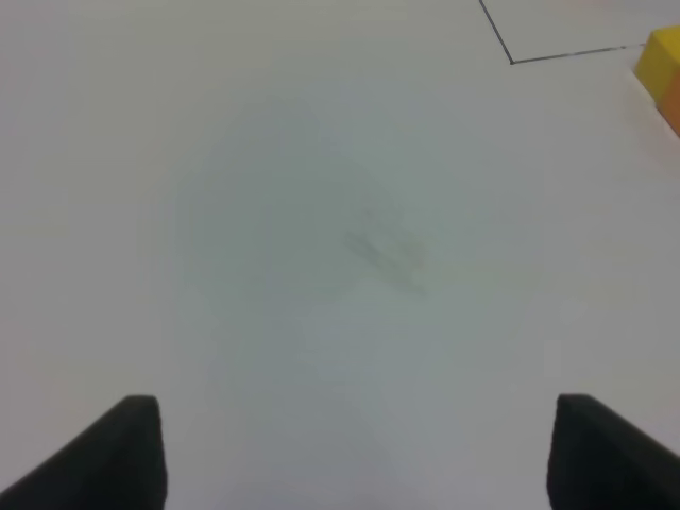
point (510, 454) depth estimate (cm) ... 32.9
distance from camera to point (73, 422) (cm) ... 34.9
point (166, 62) distance to camera (cm) ... 51.5
